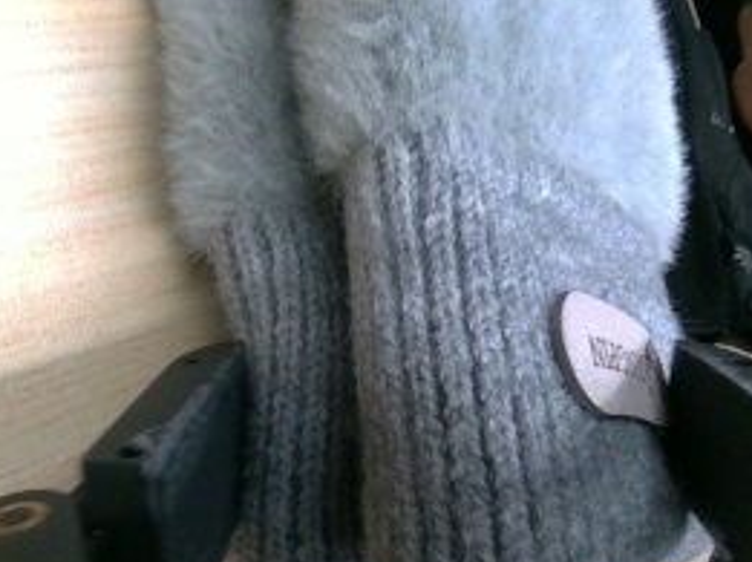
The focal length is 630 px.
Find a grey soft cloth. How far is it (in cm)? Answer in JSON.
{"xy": [243, 191], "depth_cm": 11.1}
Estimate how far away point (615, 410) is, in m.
0.089
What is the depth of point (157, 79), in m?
0.113
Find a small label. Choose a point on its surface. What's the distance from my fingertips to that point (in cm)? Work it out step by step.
Where the fingertips would meet: pixel (457, 384), depth ≈ 11.4 cm
Small label: pixel (609, 358), depth ≈ 9.1 cm
Forward = object depth − fingertip depth = 9.1 − 11.4 = -2.3 cm
Right of the fingertips ≈ 2.0 cm
Down from the fingertips ≈ -0.5 cm
Distance = √(forward² + right² + down²) = √((-2.3)² + 2.0² + (-0.5)²) = 3.1 cm
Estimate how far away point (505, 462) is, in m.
0.088
